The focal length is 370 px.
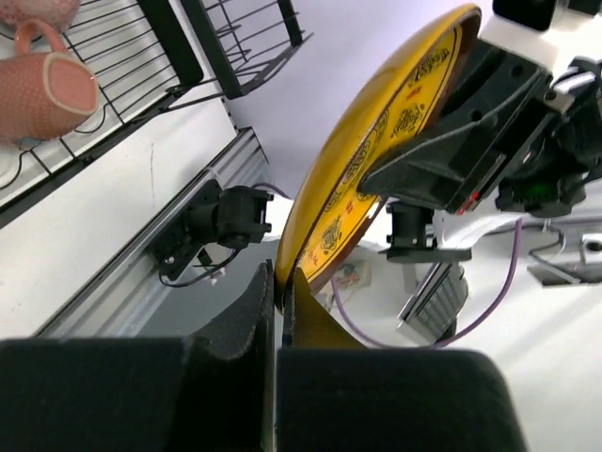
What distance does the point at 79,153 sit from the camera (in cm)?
43.2

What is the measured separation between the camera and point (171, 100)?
0.537 m

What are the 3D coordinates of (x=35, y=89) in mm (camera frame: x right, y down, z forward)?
(-218, -114, 300)

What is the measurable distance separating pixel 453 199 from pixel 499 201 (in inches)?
6.05

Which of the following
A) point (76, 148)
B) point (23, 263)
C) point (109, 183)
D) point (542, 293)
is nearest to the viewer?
point (23, 263)

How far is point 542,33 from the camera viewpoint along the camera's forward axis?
0.736 ft

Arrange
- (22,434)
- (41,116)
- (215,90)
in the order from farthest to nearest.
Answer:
(215,90) > (41,116) > (22,434)

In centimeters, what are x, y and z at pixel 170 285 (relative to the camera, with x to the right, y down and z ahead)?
(-18.8, 8.3, 53.4)

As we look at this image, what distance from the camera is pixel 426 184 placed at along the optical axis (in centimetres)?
24.2

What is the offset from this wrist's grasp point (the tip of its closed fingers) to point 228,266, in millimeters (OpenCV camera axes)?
(-128, 54, 541)

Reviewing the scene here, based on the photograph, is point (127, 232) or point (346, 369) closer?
point (346, 369)

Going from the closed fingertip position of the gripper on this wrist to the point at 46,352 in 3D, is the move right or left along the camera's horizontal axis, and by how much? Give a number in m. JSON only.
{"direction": "left", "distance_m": 0.017}

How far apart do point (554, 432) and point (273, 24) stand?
1551 millimetres

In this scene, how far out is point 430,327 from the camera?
2.648 feet

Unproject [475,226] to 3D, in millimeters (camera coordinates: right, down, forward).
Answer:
(221, -2, 460)

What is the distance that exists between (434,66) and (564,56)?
0.392 feet

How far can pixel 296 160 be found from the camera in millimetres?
821

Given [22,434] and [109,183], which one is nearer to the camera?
[22,434]

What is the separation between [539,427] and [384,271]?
89.3 cm

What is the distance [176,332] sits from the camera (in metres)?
0.563

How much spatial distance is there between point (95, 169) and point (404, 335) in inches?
23.51

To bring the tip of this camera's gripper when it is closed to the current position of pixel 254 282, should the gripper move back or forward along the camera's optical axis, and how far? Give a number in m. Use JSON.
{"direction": "back", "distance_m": 0.033}

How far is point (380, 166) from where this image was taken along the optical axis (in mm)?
208

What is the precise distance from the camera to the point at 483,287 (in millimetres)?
990

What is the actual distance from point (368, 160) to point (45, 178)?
14.51 inches

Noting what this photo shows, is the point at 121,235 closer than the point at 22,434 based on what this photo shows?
No

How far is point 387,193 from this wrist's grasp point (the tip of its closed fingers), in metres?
0.105
